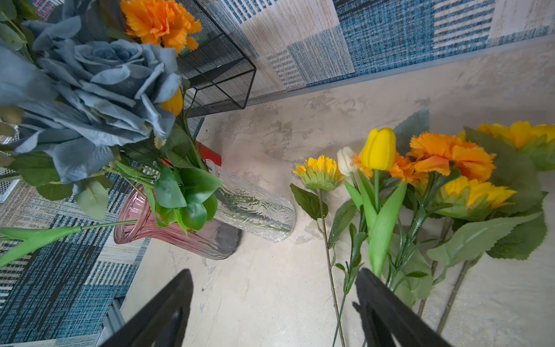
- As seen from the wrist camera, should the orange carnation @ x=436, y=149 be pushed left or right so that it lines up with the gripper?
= left
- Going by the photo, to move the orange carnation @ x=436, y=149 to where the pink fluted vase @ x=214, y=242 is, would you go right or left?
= left
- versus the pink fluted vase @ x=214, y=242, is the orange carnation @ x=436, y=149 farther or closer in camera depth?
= closer
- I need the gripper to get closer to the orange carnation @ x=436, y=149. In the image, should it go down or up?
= up
